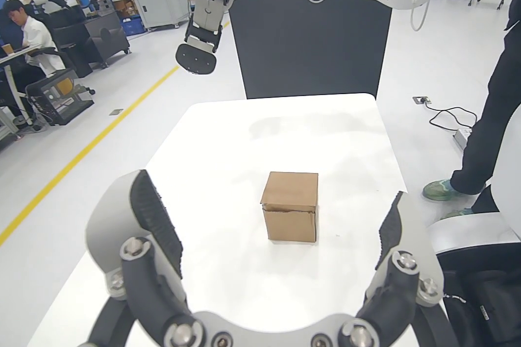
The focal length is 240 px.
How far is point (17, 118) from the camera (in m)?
2.405
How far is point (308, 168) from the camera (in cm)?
51.0
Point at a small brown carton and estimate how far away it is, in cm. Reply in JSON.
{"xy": [289, 196], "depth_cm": 34.5}
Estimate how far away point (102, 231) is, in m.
0.083
